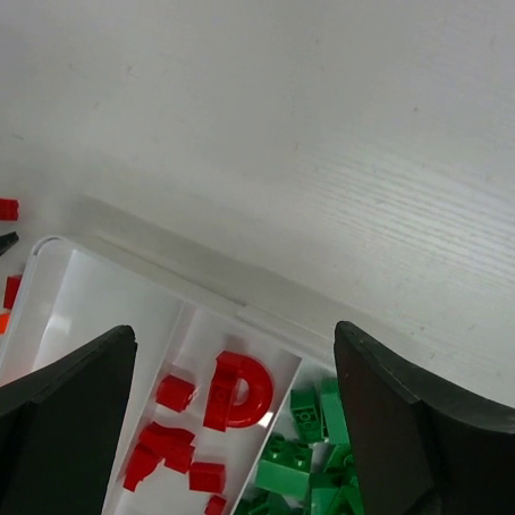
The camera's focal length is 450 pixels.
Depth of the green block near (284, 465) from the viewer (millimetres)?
Approximately 273mm
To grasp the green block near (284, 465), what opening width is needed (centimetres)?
Approximately 3.0cm
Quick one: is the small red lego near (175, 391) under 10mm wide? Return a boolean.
False
